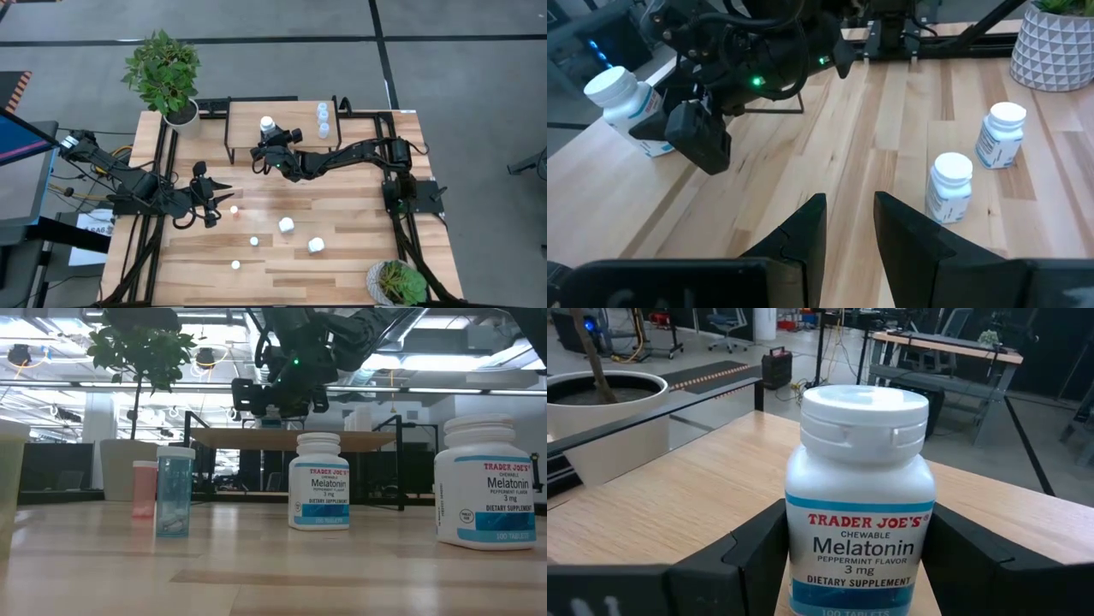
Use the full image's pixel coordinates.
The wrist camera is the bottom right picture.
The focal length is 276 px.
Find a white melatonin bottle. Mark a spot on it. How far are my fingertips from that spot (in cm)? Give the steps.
Where the fingertips would meet: pixel (850, 511), depth: about 10.9 cm
White melatonin bottle: pixel (859, 496), depth: about 8.2 cm
Forward = object depth - fingertip depth = 8.2 - 10.9 = -2.7 cm
Right of the fingertips: about 0.0 cm
Down from the fingertips: about -0.9 cm
Distance = sqrt(forward^2 + right^2 + down^2) = sqrt((-2.7)^2 + 0.0^2 + (-0.9)^2) = 2.8 cm
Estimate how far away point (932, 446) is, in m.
2.500
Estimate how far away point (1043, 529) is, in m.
0.171
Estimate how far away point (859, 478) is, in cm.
8.2
